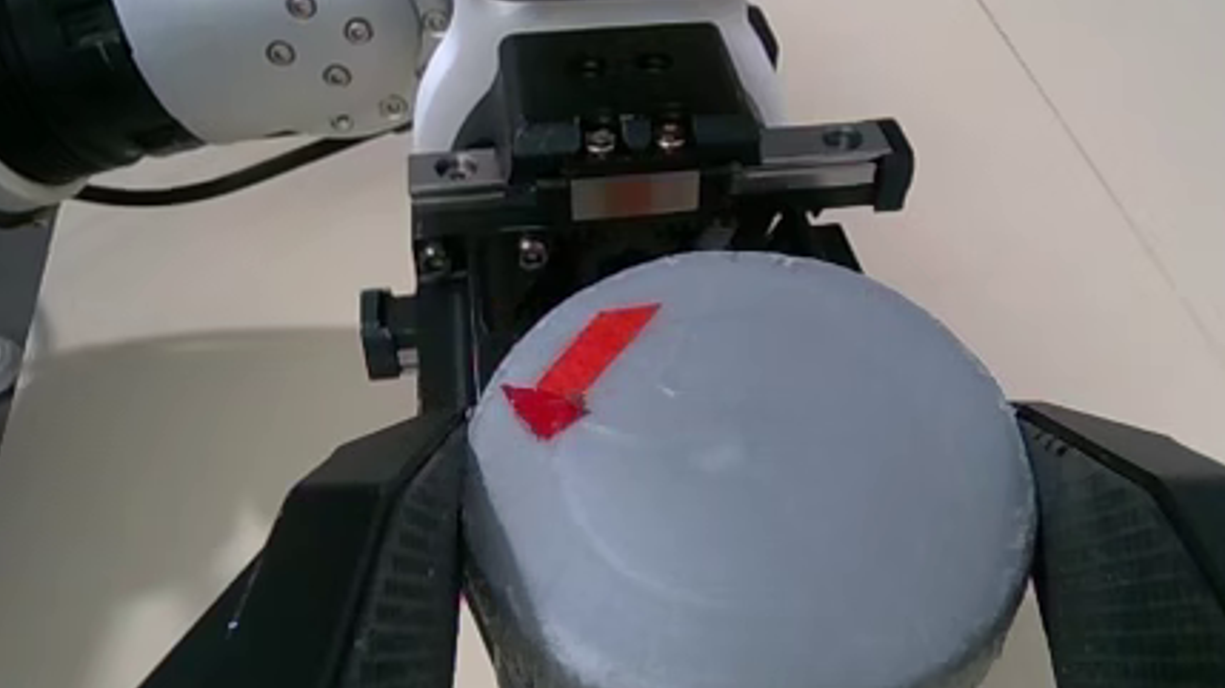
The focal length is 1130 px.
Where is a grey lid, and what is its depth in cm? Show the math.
Location: (752, 572)
Edge pixels: (469, 507), (1031, 530)
Span in pixels = √((1031 − 469)² + (530 − 507)²) = 562 px
Real span ≈ 4.6 cm
Depth = focal length × real span ÷ span in pixels = 1130 × 4.6 ÷ 562 = 9.2 cm
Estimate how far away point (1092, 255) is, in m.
0.41
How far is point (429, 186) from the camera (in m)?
0.16
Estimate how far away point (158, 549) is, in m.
0.32
